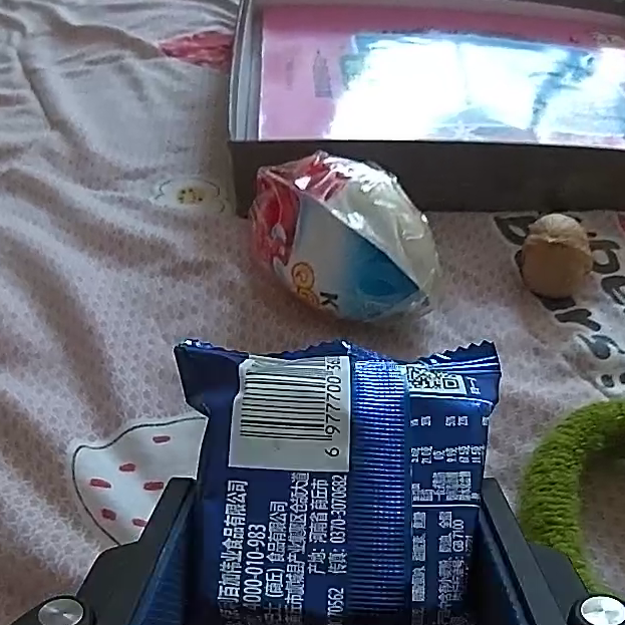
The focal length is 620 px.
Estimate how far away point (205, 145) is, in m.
0.290
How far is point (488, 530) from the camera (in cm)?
10.2
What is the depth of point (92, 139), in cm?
28.5
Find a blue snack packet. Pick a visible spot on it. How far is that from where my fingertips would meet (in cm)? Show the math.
Where the fingertips would meet: at (337, 494), depth ~ 13.1 cm
Blue snack packet: at (339, 466), depth ~ 10.9 cm
Ahead = object depth - fingertip depth = 10.9 - 13.1 = -2.2 cm
Right of the fingertips ~ 0.0 cm
Down from the fingertips ~ -1.1 cm
Distance = sqrt(ahead**2 + right**2 + down**2) = sqrt((-2.2)**2 + 0.0**2 + (-1.1)**2) = 2.5 cm
